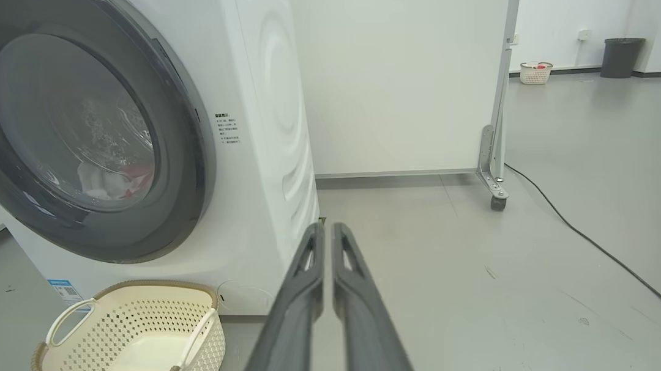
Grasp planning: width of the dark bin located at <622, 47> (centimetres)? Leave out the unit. 22.7
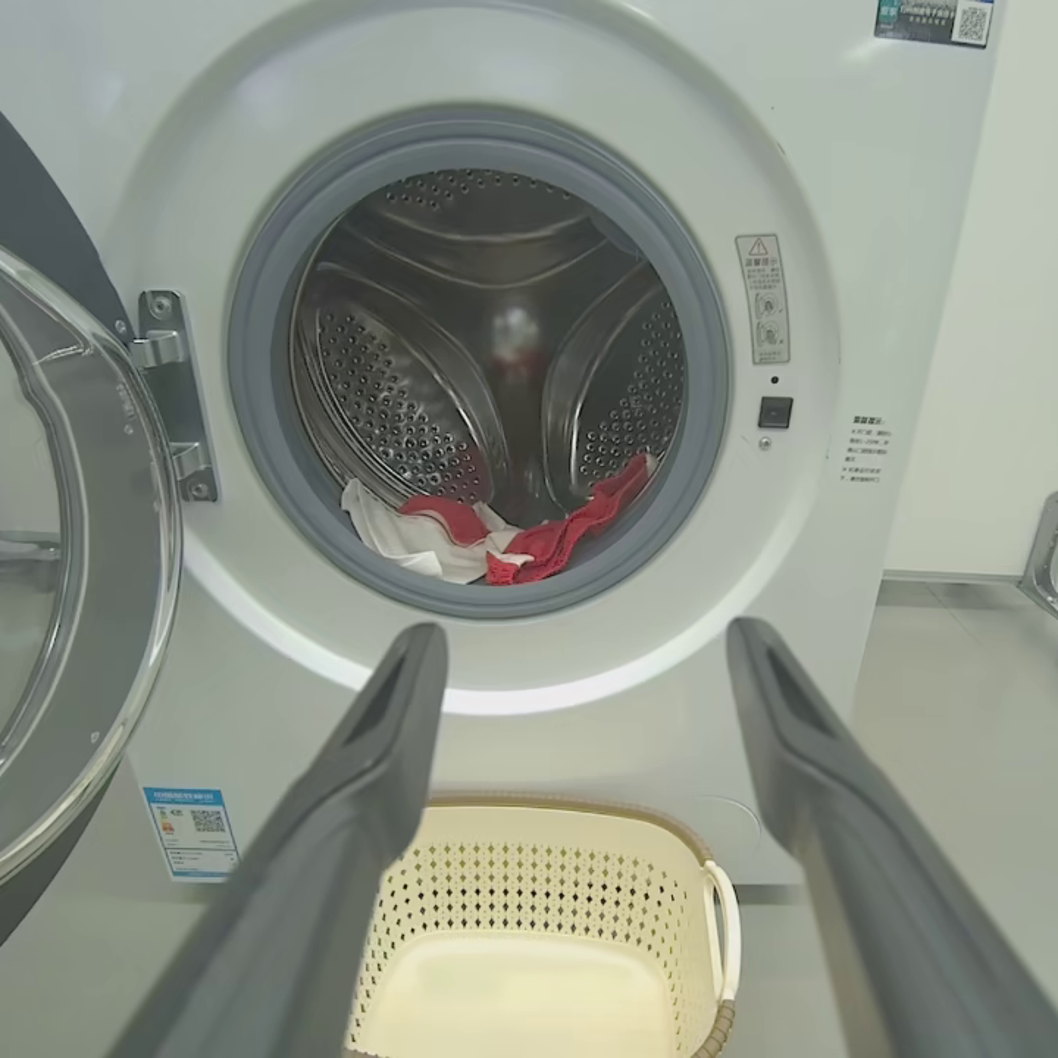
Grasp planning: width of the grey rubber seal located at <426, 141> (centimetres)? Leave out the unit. 32.1
